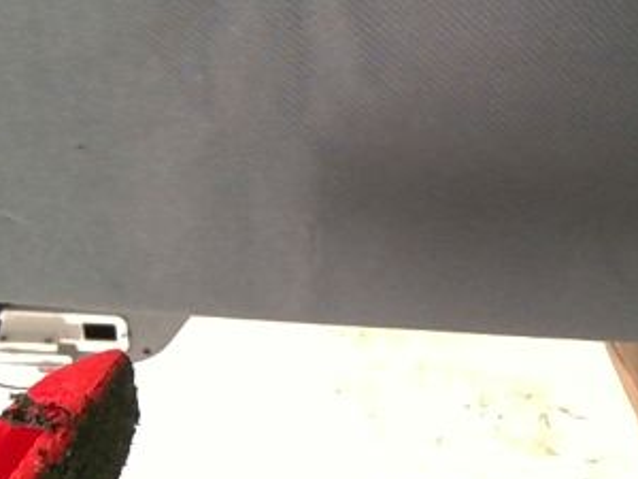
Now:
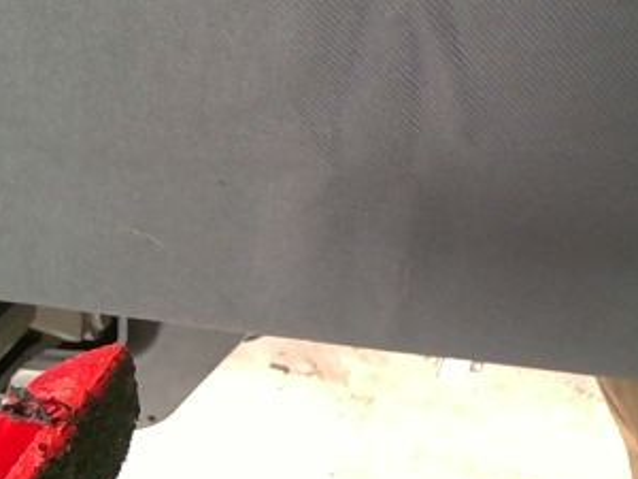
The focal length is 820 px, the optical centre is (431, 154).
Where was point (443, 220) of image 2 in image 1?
[353, 175]
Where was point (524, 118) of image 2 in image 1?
[438, 48]
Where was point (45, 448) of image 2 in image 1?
on the gripper
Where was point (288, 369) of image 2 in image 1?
hidden
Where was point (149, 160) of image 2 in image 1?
out of view
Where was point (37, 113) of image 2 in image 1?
out of view
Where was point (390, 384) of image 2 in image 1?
hidden
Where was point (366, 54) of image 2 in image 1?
out of view
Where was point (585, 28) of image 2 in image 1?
out of view
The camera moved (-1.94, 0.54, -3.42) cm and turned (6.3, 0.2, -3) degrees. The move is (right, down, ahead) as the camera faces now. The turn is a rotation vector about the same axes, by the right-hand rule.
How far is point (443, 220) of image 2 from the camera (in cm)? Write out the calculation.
Same point in image 1: (353, 175)
Lens distortion: small
Corrected for the turn = (353, 175) rotated by (-6.3, -0.2, 3) degrees = (346, 262)
Disparity in x = 346 - 443 = -97 px
Pixels from centre = 346 - 431 = -85 px
Depth = (focal length · move right - pixels from centre · move ahead) / disparity = (820 · (-1.94) - (-85) · (-3.42)) / (-97) = (-1590.8 - 290.7) / (-97) = -1881.5 / (-97) = 19.4 cm
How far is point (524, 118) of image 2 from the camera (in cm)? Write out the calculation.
Same point in image 1: (438, 48)
Lens distortion: small
Corrected for the turn = (438, 48) rotated by (-6.3, -0.2, 3) degrees = (438, 139)
Disparity in x = 438 - 524 = -86 px
Pixels from centre = 438 - 431 = 7 px
Depth = (focal length · move right - pixels from centre · move ahead) / disparity = (820 · (-1.94) - 7 · (-3.42)) / (-86) = (-1590.8 - (-23.94)) / (-86) = -1566.86 / (-86) = 18.2 cm
